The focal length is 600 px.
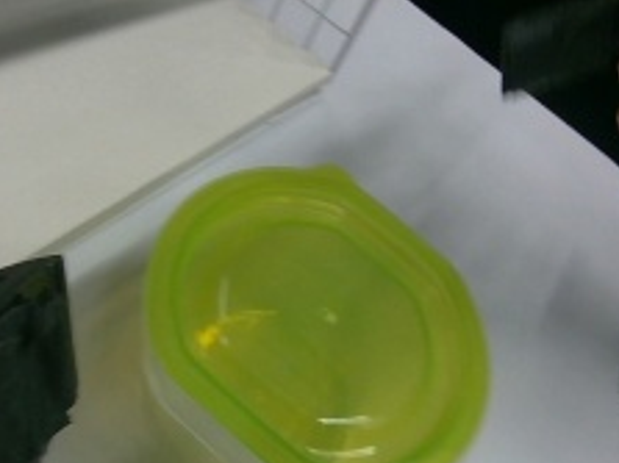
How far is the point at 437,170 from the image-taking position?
0.353 meters

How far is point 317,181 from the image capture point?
0.196 metres

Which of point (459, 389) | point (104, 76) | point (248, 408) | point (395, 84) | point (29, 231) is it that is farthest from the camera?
point (395, 84)

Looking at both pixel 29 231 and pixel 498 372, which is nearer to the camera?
pixel 29 231

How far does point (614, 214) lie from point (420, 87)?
0.515 ft

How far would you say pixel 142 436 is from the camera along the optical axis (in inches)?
7.21

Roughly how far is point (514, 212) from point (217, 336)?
0.259m

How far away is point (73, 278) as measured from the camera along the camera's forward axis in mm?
207

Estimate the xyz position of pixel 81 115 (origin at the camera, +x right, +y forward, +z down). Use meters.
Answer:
(-0.091, 0.238, -0.046)

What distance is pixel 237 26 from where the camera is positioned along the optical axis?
32.8 cm

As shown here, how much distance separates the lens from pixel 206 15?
12.72 inches

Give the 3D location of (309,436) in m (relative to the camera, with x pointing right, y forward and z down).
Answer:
(0.000, 0.142, 0.049)

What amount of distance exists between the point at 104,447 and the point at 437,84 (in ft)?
1.081

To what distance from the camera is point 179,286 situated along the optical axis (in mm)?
148

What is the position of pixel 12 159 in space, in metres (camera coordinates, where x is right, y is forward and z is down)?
(-0.105, 0.211, -0.025)

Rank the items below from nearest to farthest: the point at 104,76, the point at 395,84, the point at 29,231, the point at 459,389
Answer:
the point at 459,389
the point at 29,231
the point at 104,76
the point at 395,84

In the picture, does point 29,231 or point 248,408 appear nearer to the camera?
point 248,408

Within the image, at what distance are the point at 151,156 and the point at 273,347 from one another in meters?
0.118

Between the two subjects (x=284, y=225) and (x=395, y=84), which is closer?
(x=284, y=225)

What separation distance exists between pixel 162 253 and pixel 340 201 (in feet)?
0.220

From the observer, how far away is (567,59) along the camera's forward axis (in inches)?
8.17

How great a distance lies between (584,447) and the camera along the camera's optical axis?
0.263 m

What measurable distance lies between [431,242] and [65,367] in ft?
0.806
